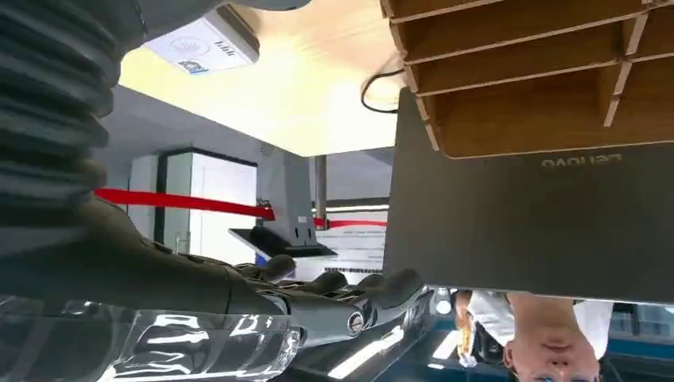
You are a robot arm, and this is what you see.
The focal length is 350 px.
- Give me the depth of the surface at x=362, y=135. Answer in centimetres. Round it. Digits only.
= 66
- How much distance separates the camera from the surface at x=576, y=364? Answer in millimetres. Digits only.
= 658
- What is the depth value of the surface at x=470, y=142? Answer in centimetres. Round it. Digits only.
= 24
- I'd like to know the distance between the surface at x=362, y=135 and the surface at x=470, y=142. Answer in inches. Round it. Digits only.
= 17
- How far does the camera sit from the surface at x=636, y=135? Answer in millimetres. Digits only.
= 198
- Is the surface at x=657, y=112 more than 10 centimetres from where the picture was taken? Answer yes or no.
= yes
